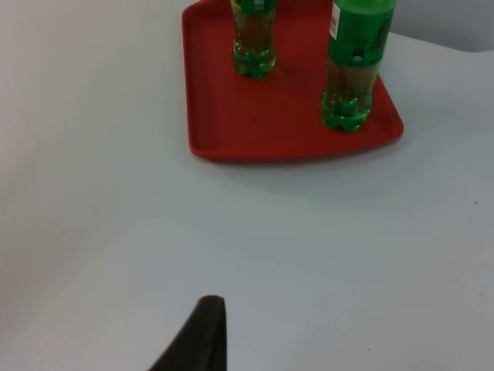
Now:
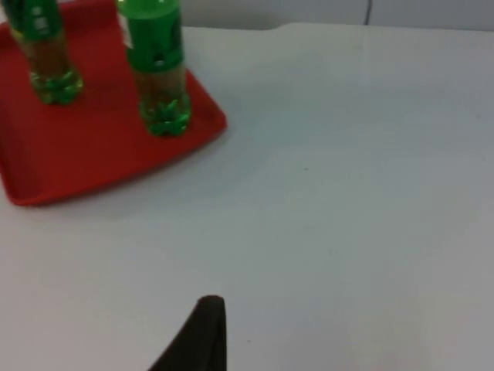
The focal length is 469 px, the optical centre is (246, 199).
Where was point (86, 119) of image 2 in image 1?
[269, 96]
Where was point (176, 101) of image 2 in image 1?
[357, 100]
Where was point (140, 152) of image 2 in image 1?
[309, 139]
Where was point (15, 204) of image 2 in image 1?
[193, 153]
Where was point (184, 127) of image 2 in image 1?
[358, 126]
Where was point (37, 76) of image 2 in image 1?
[239, 48]
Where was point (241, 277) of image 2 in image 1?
[373, 285]
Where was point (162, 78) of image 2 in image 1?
[354, 74]
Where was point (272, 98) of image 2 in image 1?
[457, 120]
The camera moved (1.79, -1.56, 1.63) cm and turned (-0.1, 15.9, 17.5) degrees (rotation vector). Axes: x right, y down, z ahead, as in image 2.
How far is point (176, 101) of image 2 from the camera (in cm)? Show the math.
Same point in image 1: (357, 100)
Lens distortion: small
With the camera's turn undone = (357, 100) rotated by (0.1, -15.9, -17.5) degrees = (193, 92)
Parallax in x = 193 - 176 = 17 px
Pixels from centre = 193 - 246 = -53 px
Depth = (focal length * move right - pixels from centre * move ahead) / parallax = (469 * 1.79 - (-53) * 1.63) / 17 = (839.51 - (-86.39)) / 17 = 925.9 / 17 = 54.5 cm
